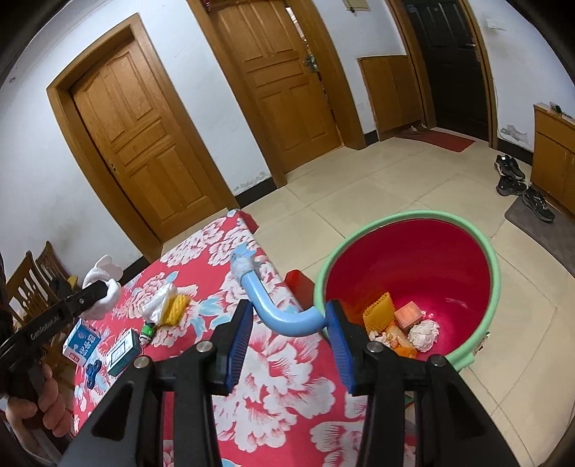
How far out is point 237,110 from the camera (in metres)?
1.364

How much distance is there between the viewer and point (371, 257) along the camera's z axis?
0.355 m

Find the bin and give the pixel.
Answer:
(492, 260)

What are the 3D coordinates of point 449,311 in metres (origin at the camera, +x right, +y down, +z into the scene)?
(0.323, 0.125, 0.345)

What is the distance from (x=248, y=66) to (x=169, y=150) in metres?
0.982

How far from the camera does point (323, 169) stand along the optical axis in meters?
1.811

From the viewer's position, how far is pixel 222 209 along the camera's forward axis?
76.16 inches

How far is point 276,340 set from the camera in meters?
0.216

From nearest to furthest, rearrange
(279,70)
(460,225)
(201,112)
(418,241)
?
(460,225) → (418,241) → (201,112) → (279,70)

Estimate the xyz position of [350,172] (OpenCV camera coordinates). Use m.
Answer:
(0.483, -0.603, 1.601)

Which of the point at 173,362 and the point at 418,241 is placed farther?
the point at 418,241

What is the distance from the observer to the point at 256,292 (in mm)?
122

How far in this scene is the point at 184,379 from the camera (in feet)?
0.183

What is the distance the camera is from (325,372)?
17.2 centimetres

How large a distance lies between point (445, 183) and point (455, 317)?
1.174 meters

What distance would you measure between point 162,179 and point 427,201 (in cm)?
200.4

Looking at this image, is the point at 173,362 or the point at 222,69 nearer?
the point at 173,362

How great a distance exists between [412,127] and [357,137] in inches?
26.49
